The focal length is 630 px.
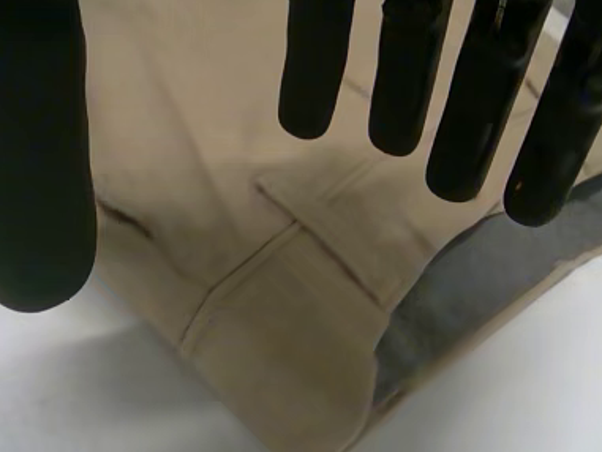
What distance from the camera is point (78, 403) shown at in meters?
0.132

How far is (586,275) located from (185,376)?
0.183 m

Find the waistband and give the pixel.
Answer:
(293, 307)

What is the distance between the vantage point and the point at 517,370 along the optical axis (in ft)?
0.641

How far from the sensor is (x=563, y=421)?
18.6 centimetres

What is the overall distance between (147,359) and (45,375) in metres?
0.023

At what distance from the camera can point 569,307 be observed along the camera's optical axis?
23.3 cm

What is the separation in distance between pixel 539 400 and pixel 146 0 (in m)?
0.215

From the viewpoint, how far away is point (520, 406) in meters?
0.183

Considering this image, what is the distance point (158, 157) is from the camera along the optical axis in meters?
0.199

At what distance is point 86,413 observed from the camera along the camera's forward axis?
0.131 metres

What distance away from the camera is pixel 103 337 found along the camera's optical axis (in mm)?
146

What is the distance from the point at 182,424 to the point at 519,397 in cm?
10.6

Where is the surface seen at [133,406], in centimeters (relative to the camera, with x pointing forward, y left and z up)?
(13.5, 3.7, -4.0)

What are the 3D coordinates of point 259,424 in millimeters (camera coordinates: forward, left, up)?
(144, 10, -47)
